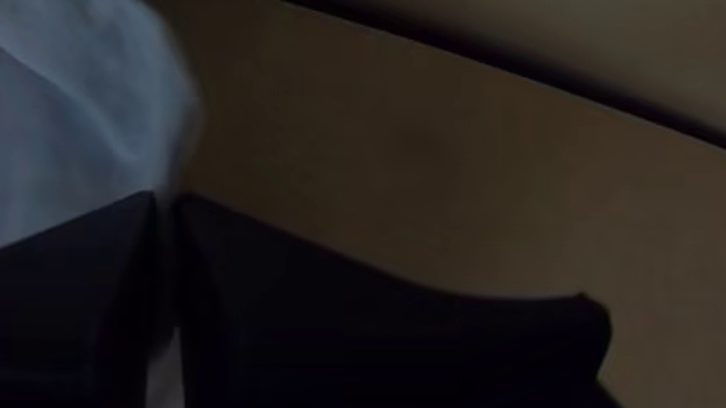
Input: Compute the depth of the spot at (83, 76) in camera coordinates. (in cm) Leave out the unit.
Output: 14.5
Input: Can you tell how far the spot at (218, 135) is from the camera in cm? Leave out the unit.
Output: 20.7
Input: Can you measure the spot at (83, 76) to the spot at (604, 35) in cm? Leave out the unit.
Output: 20.6
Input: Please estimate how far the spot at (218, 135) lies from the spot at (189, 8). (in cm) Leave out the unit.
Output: 4.9
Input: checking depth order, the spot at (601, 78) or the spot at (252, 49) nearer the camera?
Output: spot at (252, 49)
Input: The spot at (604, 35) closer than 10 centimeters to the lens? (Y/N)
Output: N
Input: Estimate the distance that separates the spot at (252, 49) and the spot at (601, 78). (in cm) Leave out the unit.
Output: 16.8
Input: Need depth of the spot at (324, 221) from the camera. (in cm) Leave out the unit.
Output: 21.5
